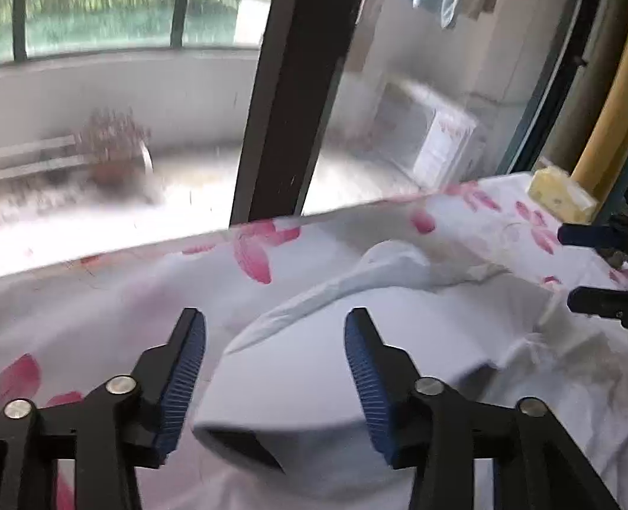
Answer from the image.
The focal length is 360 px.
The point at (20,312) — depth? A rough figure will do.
0.18 m.
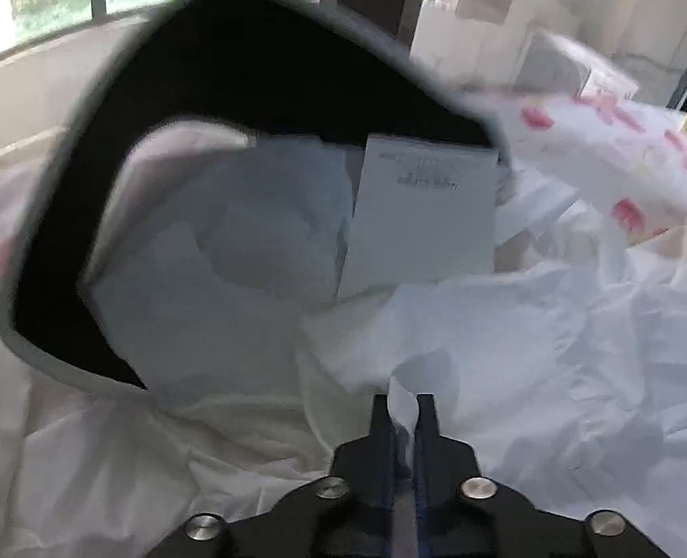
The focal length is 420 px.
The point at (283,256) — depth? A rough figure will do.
0.16 m.
